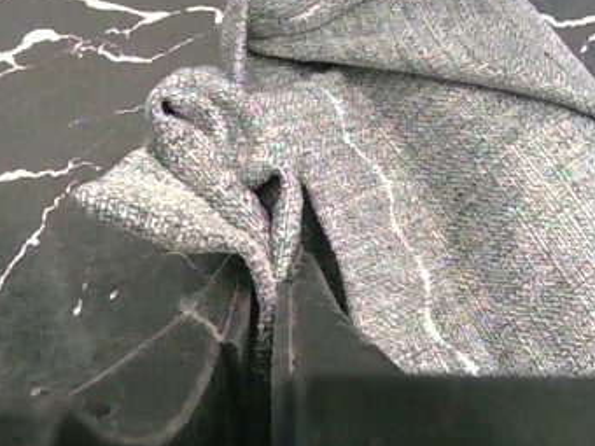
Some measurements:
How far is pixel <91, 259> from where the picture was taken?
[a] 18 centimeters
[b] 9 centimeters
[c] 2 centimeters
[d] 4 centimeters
a
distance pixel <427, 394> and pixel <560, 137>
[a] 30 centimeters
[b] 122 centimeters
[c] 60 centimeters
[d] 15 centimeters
d
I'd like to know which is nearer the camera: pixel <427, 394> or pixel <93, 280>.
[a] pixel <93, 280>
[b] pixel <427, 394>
b
